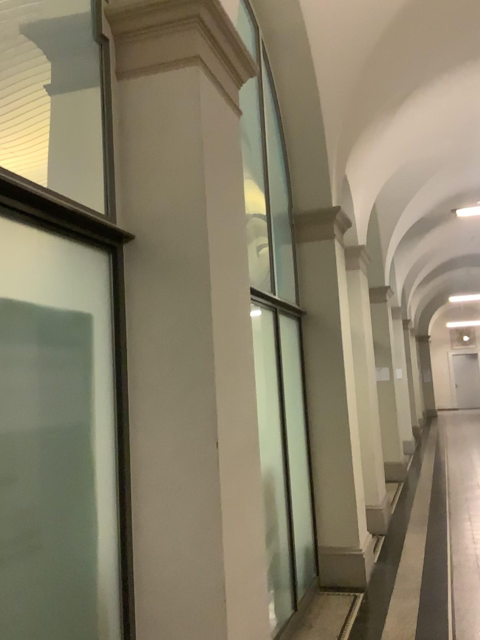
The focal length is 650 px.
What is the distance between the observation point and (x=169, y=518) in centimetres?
227

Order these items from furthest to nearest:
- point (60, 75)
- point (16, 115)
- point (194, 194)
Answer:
point (194, 194) → point (60, 75) → point (16, 115)

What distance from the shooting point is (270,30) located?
4886 mm

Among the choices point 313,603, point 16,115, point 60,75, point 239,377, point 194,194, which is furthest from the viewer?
point 313,603

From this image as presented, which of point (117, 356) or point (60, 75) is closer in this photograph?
point (60, 75)

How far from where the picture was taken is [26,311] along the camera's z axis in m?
1.82

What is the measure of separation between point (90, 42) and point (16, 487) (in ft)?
5.07

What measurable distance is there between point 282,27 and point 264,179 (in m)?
1.23

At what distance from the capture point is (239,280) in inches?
98.8

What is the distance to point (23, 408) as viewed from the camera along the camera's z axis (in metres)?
1.79

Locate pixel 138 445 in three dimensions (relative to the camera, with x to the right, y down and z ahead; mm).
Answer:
(-356, 442, 2319)

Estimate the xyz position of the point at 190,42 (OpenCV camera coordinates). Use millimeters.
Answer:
(-184, -1044, 2423)

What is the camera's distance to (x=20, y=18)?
6.26 ft

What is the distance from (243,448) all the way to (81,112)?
1.38 meters

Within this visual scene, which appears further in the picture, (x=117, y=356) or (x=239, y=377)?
(x=239, y=377)

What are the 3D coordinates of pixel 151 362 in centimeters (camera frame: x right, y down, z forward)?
(-32, 15, 233)

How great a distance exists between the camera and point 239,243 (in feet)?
8.09

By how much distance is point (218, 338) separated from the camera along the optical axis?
2288 millimetres

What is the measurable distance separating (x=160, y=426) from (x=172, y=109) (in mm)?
1156

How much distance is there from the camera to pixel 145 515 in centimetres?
229

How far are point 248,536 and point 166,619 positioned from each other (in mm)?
437

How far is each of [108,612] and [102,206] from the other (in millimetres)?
1397
